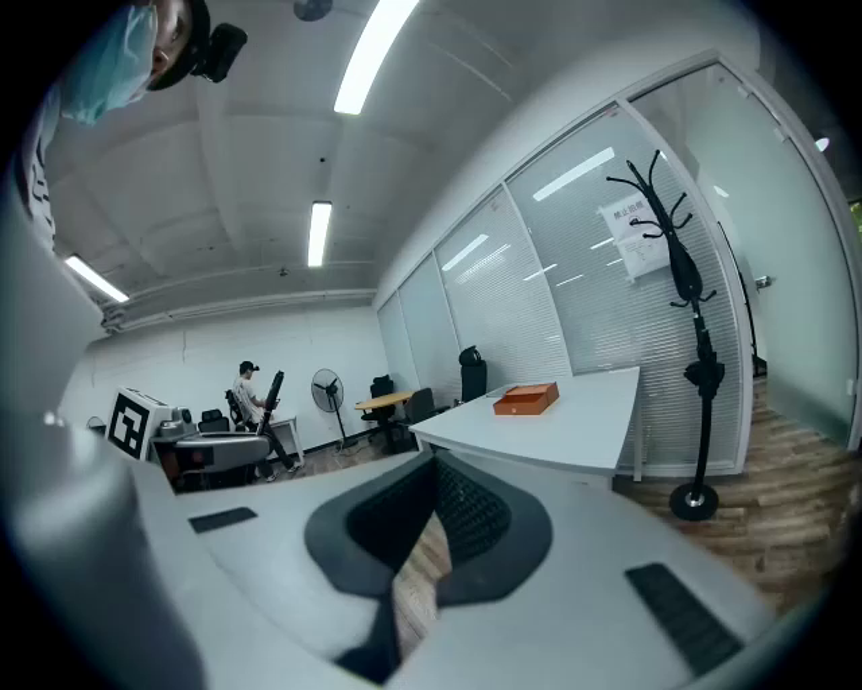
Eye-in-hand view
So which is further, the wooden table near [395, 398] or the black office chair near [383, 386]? black office chair
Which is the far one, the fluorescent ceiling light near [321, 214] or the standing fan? standing fan
